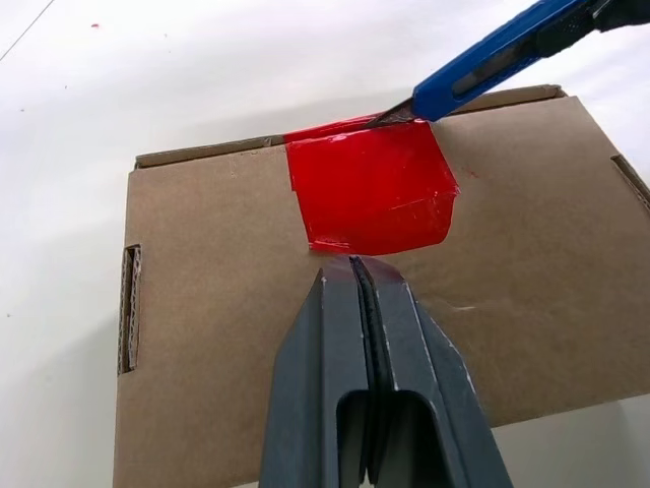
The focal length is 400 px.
Operator: What distance is the surface at (365, 226) from the camera at (cm)?
Robot: Approx. 11.4 cm.
Operator: In terms of depth, which comes first from the camera: the surface at (590, 392) or the surface at (202, 220)?
Robot: The surface at (590, 392).
Operator: If you stretched a string from the surface at (202, 220) straight to the surface at (590, 392), how long would it be (cm)?
Robot: Approx. 10.8 cm.
Operator: How far into the scene is the surface at (251, 174), counting from the camera (cm)?
Robot: Approx. 12.5 cm.
Operator: Depth to the surface at (433, 90), please. Measure in cm.
Robot: Approx. 12.0 cm.
